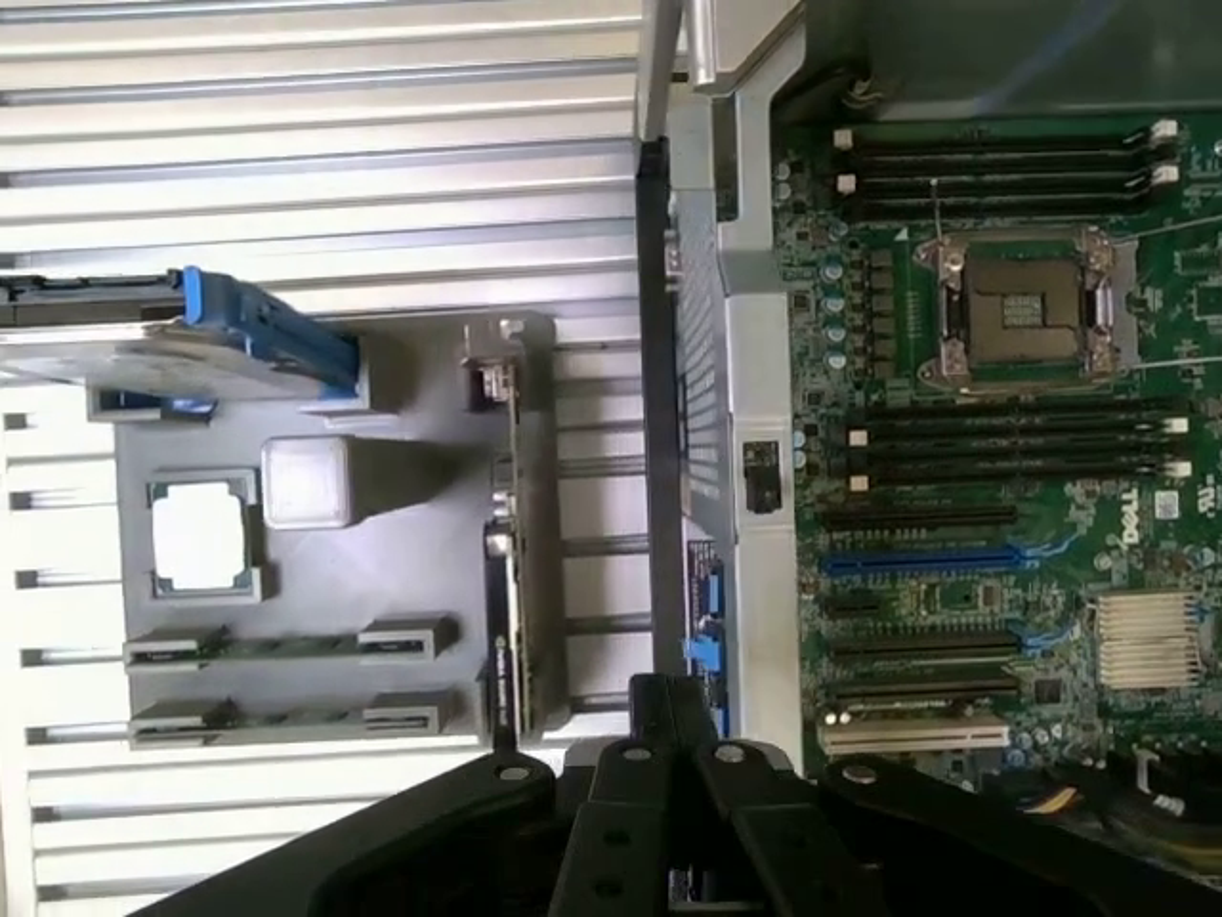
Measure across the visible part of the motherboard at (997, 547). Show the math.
Physical span ~ 31.4 cm
Edges: (997, 123), (997, 789)
Span in pixels = 789 - 123 = 666 px
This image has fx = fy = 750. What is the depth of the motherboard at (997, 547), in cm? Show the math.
Depth = focal length * physical span / span in pixels = 750 * 31.4 / 666 = 35.4 cm
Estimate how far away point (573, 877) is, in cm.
7.6
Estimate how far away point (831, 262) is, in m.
0.347
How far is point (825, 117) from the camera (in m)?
0.343
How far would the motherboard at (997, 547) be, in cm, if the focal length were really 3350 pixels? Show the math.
Depth = focal length * physical span / span in pixels = 3350 * 31.4 / 666 = 157.9 cm
